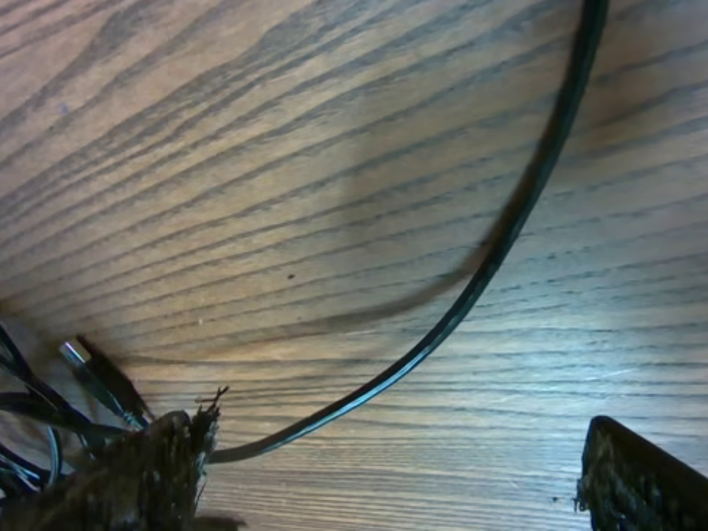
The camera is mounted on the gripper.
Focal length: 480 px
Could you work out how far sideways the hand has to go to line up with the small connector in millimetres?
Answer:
Left 136 mm
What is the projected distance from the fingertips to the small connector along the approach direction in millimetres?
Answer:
103 mm
